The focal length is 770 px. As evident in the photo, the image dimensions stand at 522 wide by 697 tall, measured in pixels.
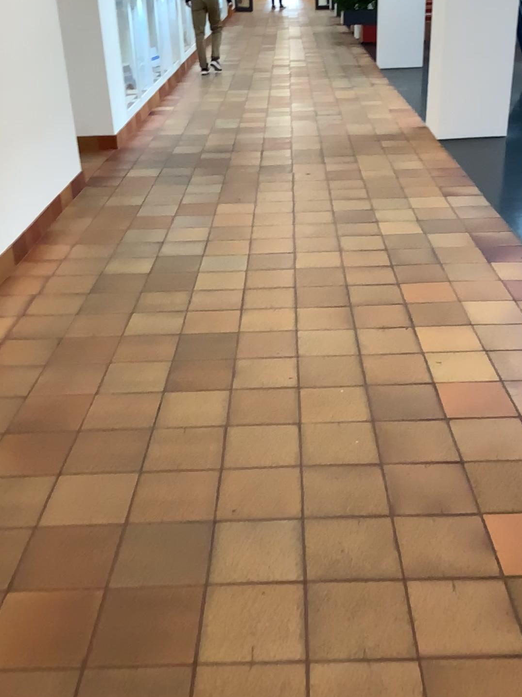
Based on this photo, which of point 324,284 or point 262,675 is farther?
point 324,284

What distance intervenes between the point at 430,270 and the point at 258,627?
7.95 feet

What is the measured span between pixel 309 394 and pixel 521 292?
53.8 inches

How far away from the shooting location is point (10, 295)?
375 centimetres

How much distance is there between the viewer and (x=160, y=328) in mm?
3386

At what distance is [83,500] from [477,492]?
46.0 inches

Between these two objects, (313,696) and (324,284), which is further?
(324,284)

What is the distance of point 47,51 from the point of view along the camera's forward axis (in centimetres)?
486

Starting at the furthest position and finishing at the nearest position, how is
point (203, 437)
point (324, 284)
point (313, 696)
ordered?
point (324, 284)
point (203, 437)
point (313, 696)

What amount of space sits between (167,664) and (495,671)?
2.40 feet

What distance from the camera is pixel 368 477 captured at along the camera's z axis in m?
2.38

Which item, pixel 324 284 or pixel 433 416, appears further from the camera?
pixel 324 284

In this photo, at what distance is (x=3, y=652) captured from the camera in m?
1.86

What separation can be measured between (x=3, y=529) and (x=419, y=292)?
217cm

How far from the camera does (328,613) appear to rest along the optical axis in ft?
6.24

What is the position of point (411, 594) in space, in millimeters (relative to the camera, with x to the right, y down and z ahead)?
(375, 610, 1940)

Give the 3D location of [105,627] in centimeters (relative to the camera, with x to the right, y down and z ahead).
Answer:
(-37, 67, 190)

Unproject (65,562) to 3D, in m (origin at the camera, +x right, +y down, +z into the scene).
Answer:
(-0.52, 0.57, 2.12)

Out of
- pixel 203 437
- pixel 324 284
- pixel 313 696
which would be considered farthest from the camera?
pixel 324 284

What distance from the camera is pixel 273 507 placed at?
228 cm

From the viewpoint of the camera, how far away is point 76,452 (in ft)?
8.45

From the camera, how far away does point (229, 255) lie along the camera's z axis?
417 centimetres

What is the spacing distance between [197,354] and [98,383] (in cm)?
41
